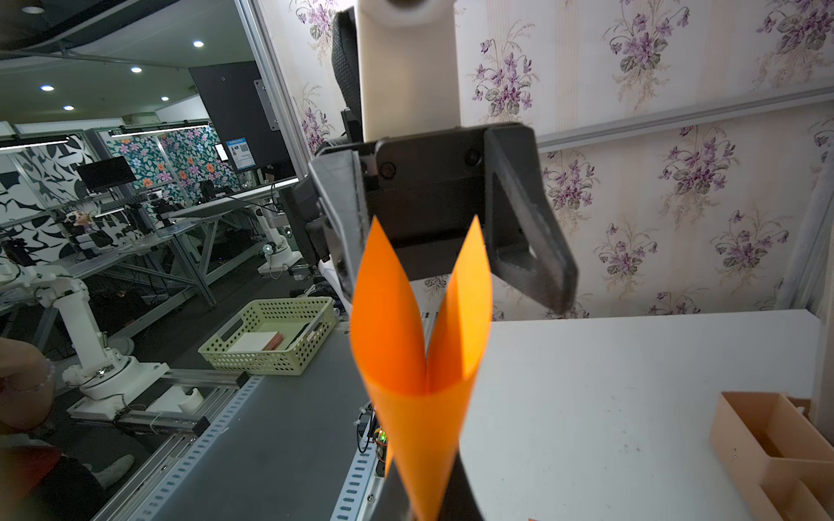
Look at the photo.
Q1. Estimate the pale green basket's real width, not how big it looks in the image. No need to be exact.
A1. ~0.32 m

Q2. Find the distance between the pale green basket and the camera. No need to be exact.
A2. ~0.92 m

